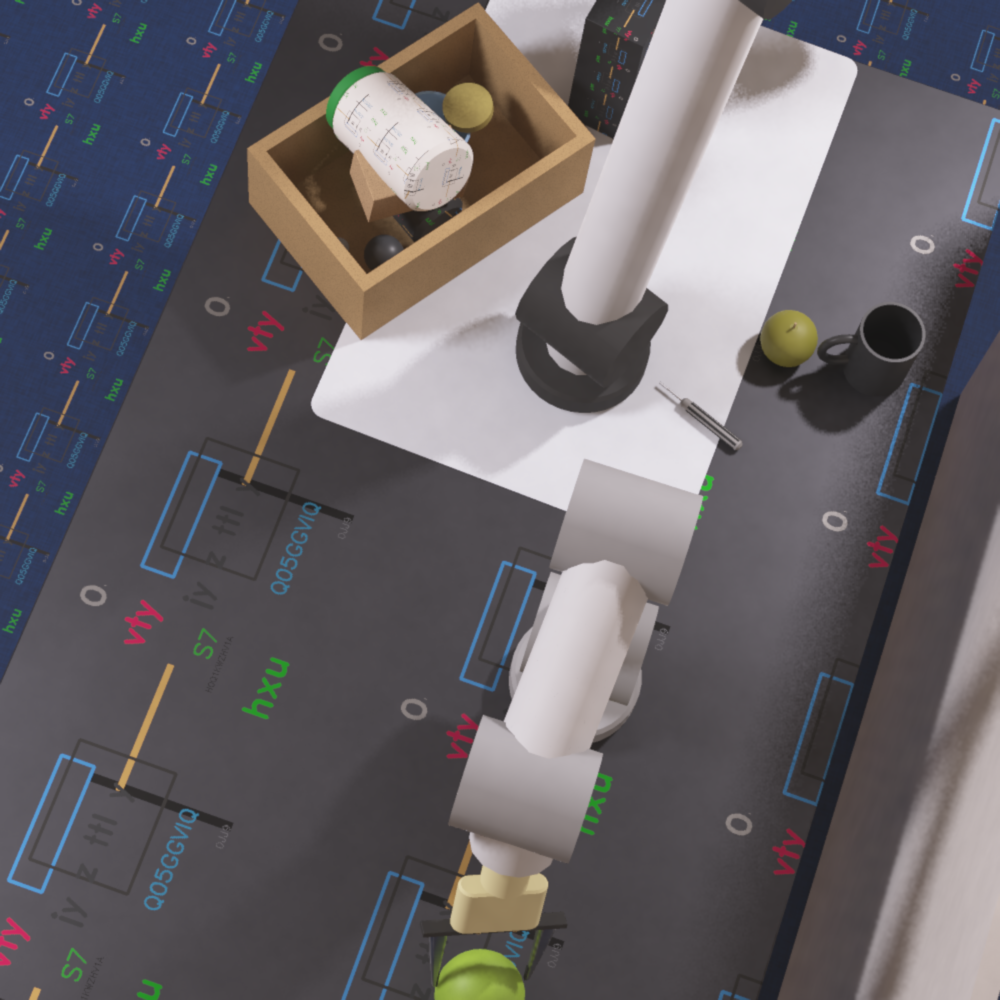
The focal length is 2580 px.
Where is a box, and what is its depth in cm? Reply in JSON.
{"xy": [611, 60], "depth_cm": 268.5}
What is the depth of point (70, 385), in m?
3.447
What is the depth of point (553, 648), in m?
2.197
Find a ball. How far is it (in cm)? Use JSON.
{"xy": [381, 250], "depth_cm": 270.4}
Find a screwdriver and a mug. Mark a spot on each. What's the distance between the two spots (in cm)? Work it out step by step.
Screwdriver: at (708, 421), depth ≈ 270.0 cm
Mug: at (879, 349), depth ≈ 275.3 cm
Offset across the image ≈ 20.2 cm
Depth offset = 275.3 - 270.0 = 5.3 cm
Distance = √(offset across the image² + depth offset²) = √(20.2² + 5.3²) = 20.9 cm
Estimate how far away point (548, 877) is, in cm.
252.7
